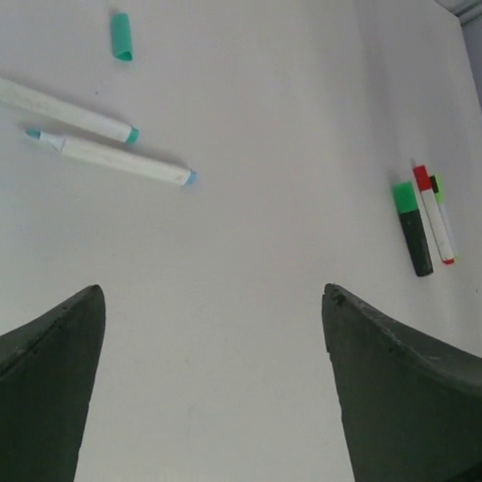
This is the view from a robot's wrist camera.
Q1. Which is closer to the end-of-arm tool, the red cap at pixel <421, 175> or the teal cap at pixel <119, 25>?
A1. The teal cap

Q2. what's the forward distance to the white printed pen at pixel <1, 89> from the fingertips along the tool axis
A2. 5.4 inches

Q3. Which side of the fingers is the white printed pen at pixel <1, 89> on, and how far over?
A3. 4.7 inches to the left

